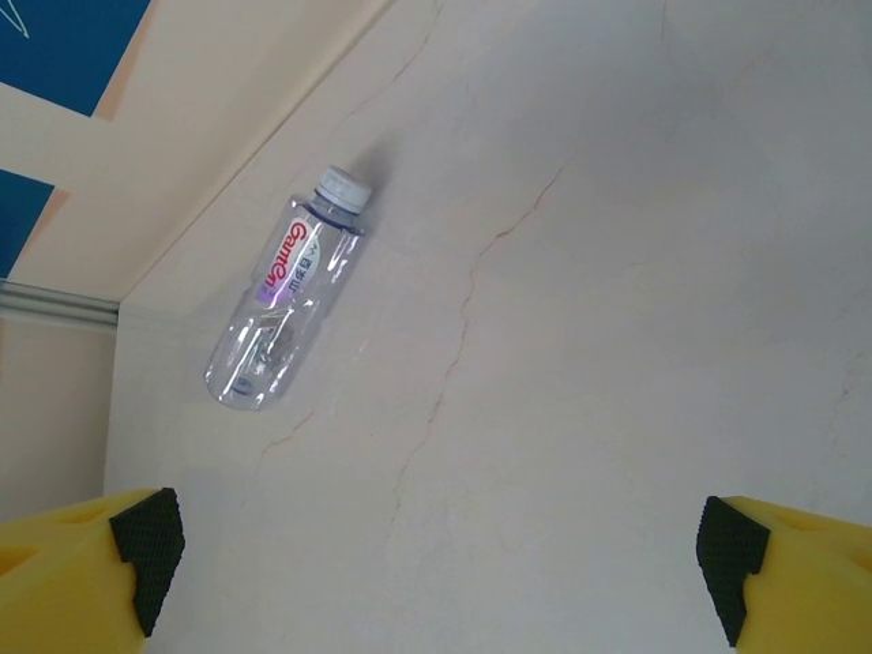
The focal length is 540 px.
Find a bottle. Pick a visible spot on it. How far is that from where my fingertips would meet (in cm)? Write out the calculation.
Where the fingertips would meet: pixel (441, 518), depth ≈ 9.4 cm
Bottle: pixel (314, 245), depth ≈ 33.5 cm
Ahead = object depth - fingertip depth = 33.5 - 9.4 = 24.1 cm
Right of the fingertips ≈ -7.6 cm
Down from the fingertips ≈ -8.4 cm
Distance = √(ahead² + right² + down²) = √(24.1² + (-7.6)² + (-8.4)²) = 26.6 cm
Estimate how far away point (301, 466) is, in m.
0.375
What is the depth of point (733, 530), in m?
0.085
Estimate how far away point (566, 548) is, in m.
0.227
